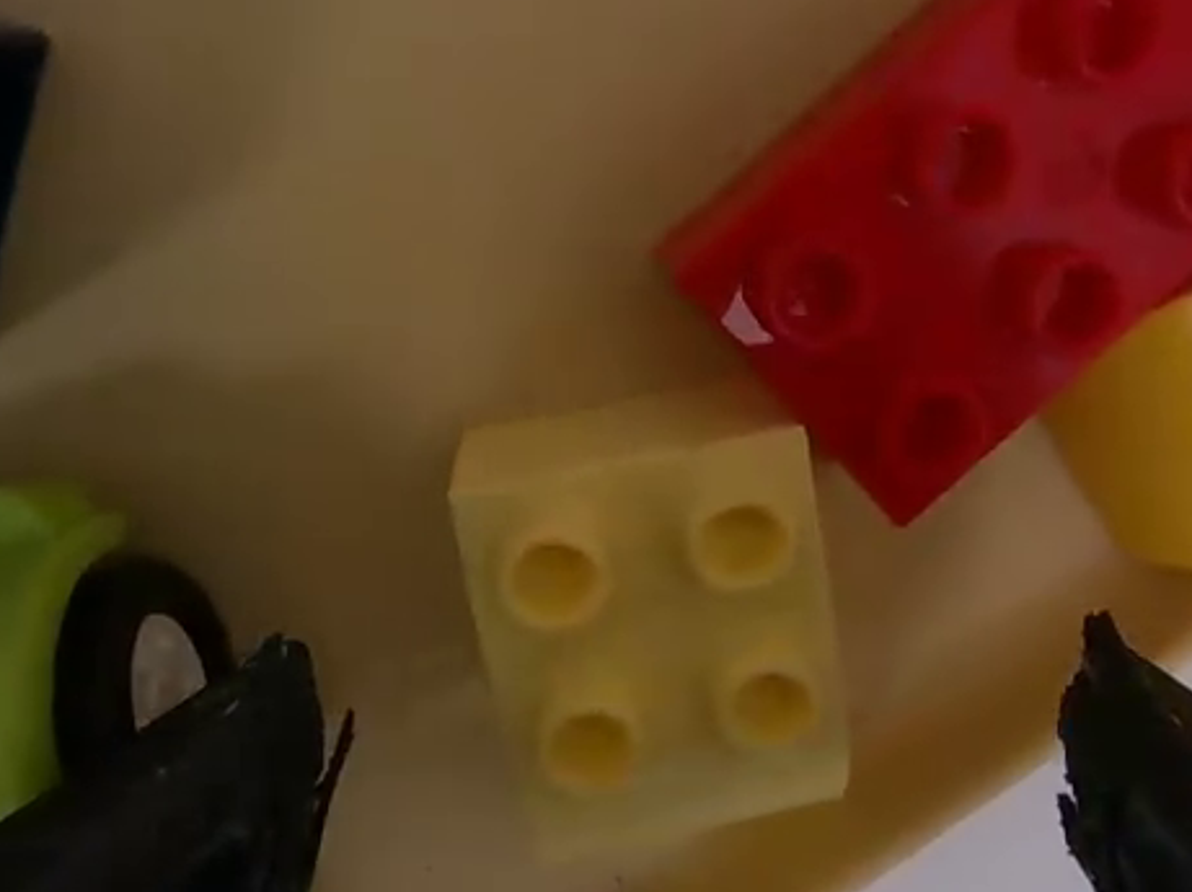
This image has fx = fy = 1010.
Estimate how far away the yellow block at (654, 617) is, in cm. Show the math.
Physical span ≈ 4.1 cm
Endpoints: (616, 407), (693, 832)
Apparent span = √((693 − 616)² + (832 − 407)²) = 432 px
Depth = focal length × physical span ÷ apparent span = 1010 × 4.1 ÷ 432 = 9.6 cm
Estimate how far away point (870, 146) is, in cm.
8.6
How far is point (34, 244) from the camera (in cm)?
9.7
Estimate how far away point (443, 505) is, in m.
0.108
